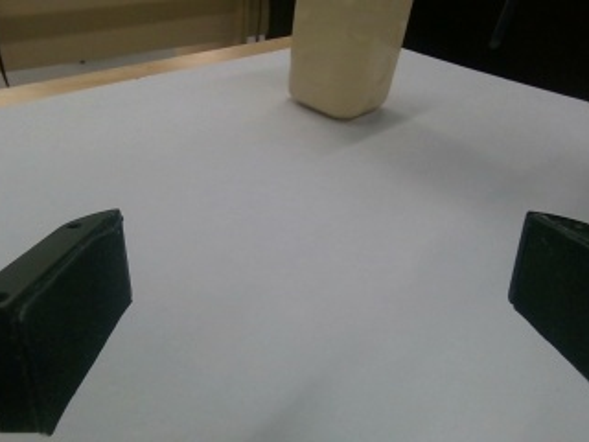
(1) Of the spot at pixel (459,393) and the spot at pixel (450,256), which sits deeper in the scene?
Solution: I think the spot at pixel (450,256).
(2) Of the spot at pixel (23,126) and the spot at pixel (280,393), which sits deeper in the scene?
Solution: I think the spot at pixel (23,126).
(3) Of the spot at pixel (343,402) and the spot at pixel (131,183), which sits deeper in the scene?
Solution: I think the spot at pixel (131,183).
